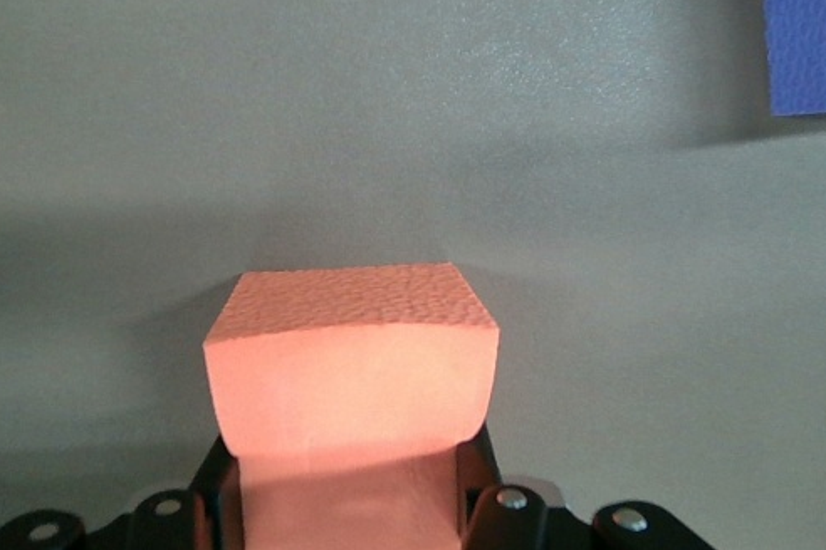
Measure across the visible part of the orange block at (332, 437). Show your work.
True size ≈ 5.3 cm
Endpoints: (226, 443), (478, 430)
Size in the image = √((478 − 226)² + (443 − 430)²) = 252 px
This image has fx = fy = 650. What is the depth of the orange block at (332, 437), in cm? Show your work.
Depth = focal length × true size / size in the image = 650 × 5.3 / 252 = 13.7 cm
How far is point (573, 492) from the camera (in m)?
0.204
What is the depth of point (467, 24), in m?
0.187
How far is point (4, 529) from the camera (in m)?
0.107
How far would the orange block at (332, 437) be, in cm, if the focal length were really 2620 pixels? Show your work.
Depth = focal length × true size / size in the image = 2620 × 5.3 / 252 = 55.1 cm
